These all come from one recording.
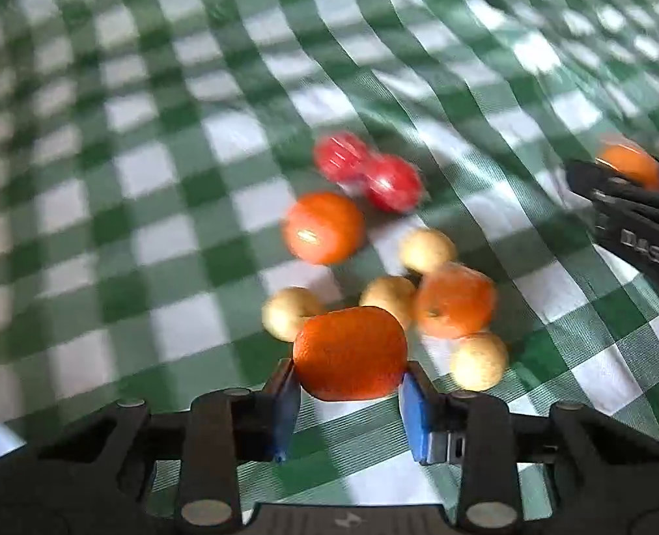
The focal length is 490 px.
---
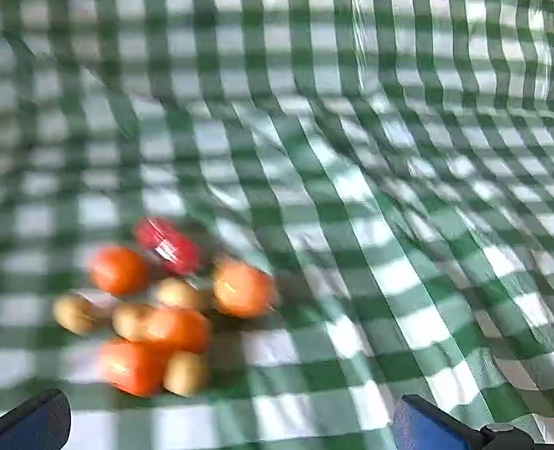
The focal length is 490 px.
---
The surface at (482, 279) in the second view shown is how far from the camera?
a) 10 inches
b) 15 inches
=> b)
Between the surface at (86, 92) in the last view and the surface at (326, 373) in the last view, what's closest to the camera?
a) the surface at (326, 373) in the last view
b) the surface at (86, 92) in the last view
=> a)
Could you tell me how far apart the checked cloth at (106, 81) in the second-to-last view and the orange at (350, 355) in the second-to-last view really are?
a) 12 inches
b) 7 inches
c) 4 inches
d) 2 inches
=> a)
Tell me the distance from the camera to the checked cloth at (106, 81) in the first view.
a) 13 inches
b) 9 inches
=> a)
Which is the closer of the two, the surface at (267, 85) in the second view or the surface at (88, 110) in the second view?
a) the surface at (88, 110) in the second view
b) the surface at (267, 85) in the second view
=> a)
